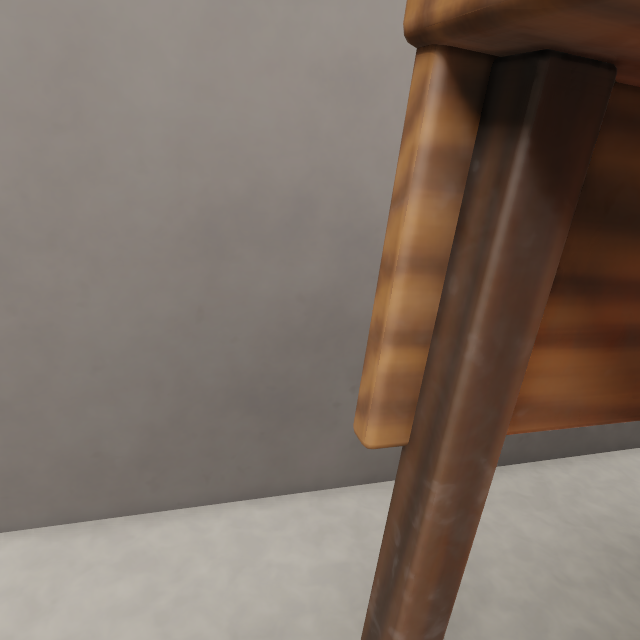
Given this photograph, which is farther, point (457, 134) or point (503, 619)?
point (503, 619)

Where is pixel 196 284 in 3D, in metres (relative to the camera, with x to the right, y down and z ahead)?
(-0.196, -0.056, 0.747)

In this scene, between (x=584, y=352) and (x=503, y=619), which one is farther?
(x=503, y=619)

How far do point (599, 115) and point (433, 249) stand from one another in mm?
108

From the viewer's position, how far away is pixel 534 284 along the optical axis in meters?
0.275

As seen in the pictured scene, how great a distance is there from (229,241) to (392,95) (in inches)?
13.36

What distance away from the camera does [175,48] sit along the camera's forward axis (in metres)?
0.620

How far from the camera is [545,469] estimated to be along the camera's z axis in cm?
115.8

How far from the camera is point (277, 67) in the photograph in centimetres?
66.6

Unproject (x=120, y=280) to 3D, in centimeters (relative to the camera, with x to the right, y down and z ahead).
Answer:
(-30.0, -5.9, 70.9)

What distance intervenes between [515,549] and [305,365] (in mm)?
539

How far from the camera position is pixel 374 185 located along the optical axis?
0.777 metres

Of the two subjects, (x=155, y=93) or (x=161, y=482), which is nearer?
(x=155, y=93)

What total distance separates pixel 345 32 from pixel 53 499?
884mm

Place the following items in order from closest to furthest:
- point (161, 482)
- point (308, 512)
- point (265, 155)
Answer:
point (265, 155) → point (161, 482) → point (308, 512)

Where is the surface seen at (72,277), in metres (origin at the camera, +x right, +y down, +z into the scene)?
(-0.360, -0.062, 0.687)

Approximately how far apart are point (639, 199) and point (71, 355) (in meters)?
0.739

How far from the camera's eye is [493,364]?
0.289 meters

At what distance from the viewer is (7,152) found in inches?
23.88

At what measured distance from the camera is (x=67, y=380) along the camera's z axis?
2.432ft

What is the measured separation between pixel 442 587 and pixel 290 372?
0.534 meters

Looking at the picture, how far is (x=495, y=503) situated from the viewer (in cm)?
102.1

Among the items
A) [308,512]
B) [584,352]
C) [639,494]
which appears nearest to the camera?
[584,352]
